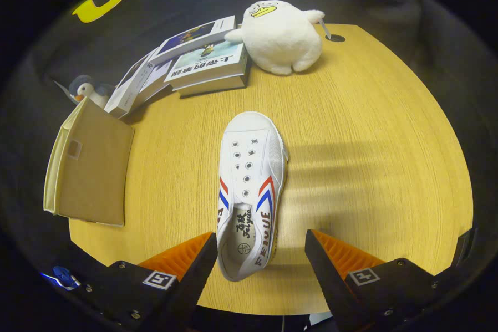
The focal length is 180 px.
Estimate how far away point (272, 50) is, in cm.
26.3
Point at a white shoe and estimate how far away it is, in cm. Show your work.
Location: (249, 190)
Endpoints: (218, 194), (279, 199)
Apparent size = sqrt((279 - 218)^2 + (199 - 194)^2) = 61 px
Real size: about 7.0 cm
Depth = focal length * real size / apparent size = 180 * 7.0 / 61 = 20.7 cm
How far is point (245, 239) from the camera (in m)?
0.180
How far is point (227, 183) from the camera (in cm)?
20.9
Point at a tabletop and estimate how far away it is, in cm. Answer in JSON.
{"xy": [371, 140], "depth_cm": 23.6}
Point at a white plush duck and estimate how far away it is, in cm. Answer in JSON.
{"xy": [280, 35], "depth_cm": 22.8}
